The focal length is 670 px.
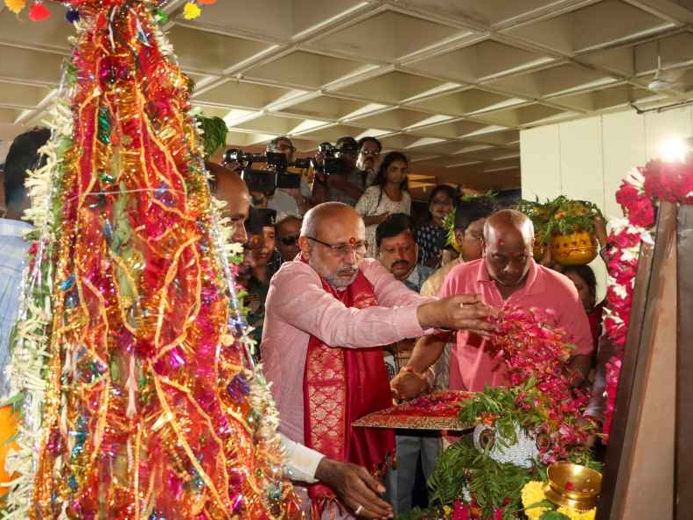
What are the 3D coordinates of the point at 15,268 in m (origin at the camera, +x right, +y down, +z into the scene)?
(-0.96, 0.02, 1.93)

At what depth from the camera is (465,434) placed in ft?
8.29

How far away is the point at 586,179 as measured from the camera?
344 inches

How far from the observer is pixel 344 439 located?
290 centimetres

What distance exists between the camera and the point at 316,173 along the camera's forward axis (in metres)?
5.95

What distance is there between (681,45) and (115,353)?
6.40 meters

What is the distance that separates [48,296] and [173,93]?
1.58 feet

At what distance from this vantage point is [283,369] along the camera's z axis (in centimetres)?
289

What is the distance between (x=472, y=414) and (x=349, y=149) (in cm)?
409

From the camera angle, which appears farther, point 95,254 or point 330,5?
point 330,5

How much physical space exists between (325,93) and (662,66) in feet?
10.8

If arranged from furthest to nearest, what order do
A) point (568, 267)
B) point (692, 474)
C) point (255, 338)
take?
1. point (568, 267)
2. point (255, 338)
3. point (692, 474)

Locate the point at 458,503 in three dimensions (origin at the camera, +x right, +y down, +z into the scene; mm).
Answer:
(365, 792, 2200)

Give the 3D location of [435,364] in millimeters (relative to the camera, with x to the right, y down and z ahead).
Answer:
(528, 622, 4025)

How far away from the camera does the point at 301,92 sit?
23.3 feet

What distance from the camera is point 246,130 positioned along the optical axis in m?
8.69

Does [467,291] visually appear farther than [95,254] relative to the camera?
Yes

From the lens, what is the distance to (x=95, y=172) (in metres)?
1.29

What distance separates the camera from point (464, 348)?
3609mm

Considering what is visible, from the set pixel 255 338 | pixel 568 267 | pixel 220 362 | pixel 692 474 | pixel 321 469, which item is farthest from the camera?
pixel 568 267

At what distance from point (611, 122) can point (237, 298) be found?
317 inches

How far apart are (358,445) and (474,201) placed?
82.1 inches
